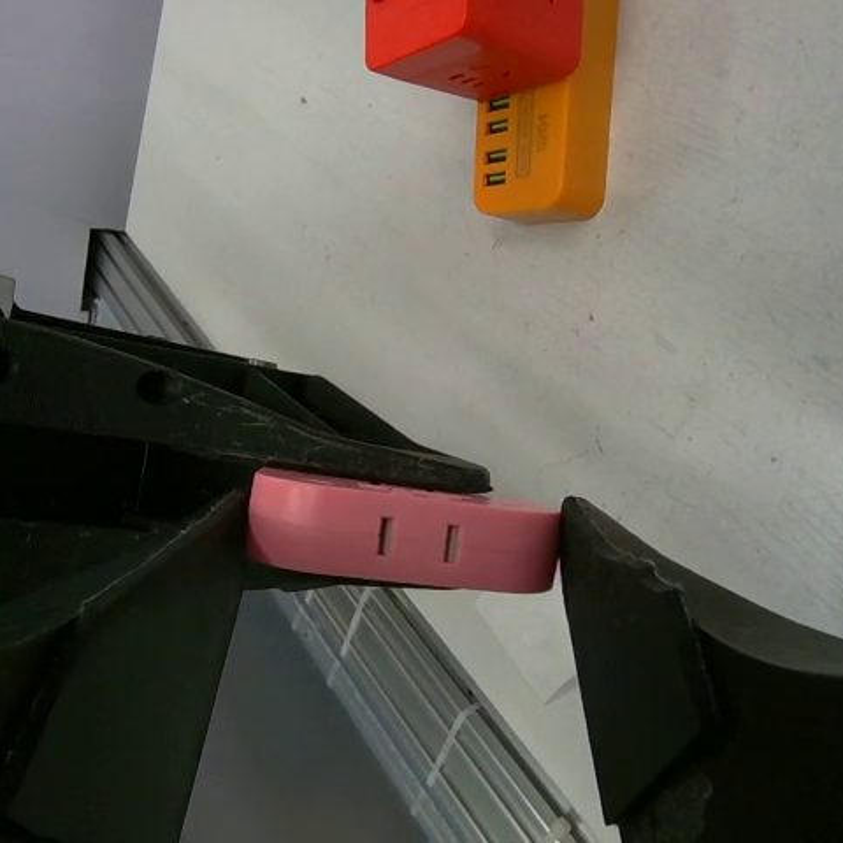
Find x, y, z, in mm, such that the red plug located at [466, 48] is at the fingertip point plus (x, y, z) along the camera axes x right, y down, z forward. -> (17, -149, 86)
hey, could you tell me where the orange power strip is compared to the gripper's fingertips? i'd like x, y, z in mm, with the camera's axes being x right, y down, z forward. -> (50, -124, 129)
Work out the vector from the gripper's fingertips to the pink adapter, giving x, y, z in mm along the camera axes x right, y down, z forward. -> (-16, 1, -20)
